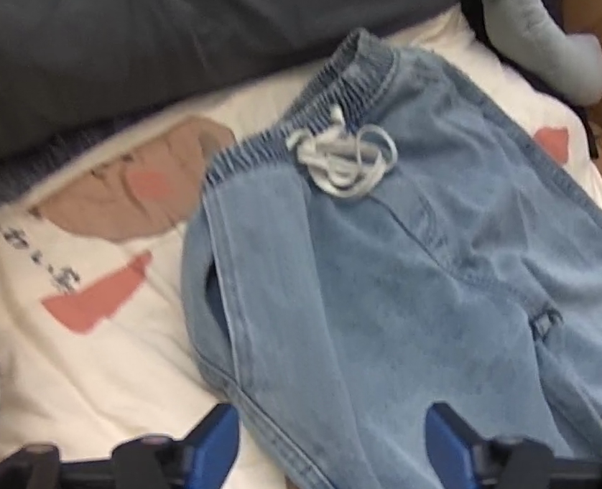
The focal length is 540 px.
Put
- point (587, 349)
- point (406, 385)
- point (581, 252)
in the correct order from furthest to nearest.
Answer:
point (581, 252) > point (587, 349) > point (406, 385)

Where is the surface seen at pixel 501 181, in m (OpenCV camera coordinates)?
(0.207, -0.068, 0.515)

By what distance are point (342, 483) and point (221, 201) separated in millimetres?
215

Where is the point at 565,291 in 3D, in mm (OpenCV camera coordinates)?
(277, 47, 501)

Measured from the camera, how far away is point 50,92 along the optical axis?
0.389 metres

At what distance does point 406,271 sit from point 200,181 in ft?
0.653

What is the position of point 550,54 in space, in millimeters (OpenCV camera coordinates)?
(332, -264, 621)

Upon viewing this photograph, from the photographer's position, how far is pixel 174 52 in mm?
454

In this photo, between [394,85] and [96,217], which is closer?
[96,217]

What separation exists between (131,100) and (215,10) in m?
0.115

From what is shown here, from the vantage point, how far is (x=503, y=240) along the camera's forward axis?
19.85 inches

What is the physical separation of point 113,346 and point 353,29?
1.419ft

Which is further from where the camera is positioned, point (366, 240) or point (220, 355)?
point (366, 240)

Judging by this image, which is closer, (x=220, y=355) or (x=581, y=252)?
(x=220, y=355)

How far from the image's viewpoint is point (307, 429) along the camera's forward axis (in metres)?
0.319

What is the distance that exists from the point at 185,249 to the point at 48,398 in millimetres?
145

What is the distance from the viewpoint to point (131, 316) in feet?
1.228

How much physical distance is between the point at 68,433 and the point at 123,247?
0.160 meters

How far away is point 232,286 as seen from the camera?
1.134ft

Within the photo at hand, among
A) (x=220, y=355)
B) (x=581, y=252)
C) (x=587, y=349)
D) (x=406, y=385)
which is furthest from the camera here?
(x=581, y=252)

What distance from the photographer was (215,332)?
0.339 meters

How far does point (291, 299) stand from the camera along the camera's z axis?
1.167 feet

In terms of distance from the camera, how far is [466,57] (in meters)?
0.643
